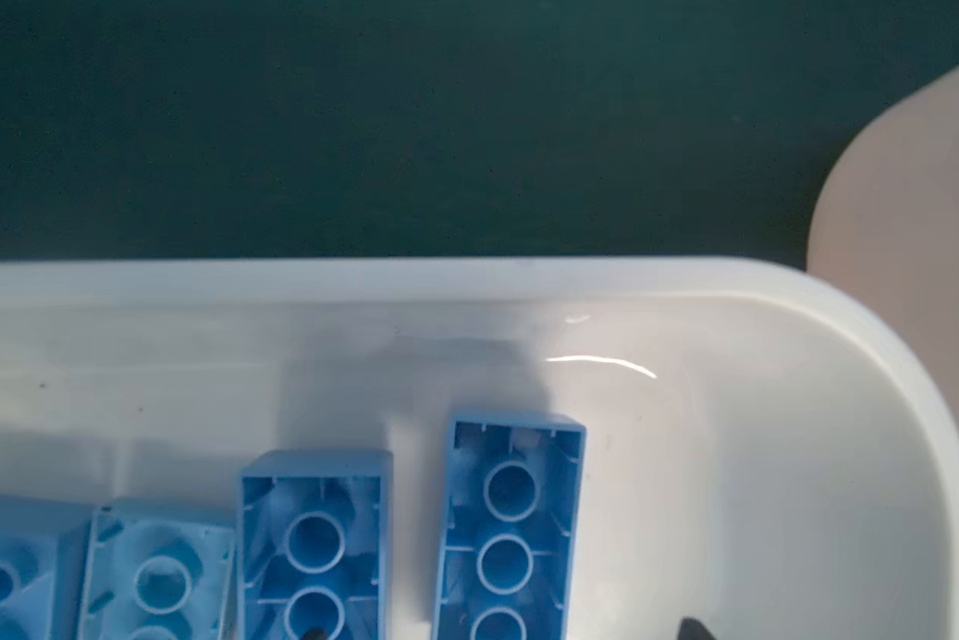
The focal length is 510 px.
Tell me whether the jaws would still fall short of the blue brick at 314,499 once pushed 1.1 cm along their axis. -> yep
Across and up/down, how far is the blue brick at 314,499 from where the TCP is pointing, in centimetres? -> left 4.3 cm / up 0.3 cm
Give the along-axis distance from the fingertip plane to the white tub at 932,231. In centimetres, please. -> 3.4 cm
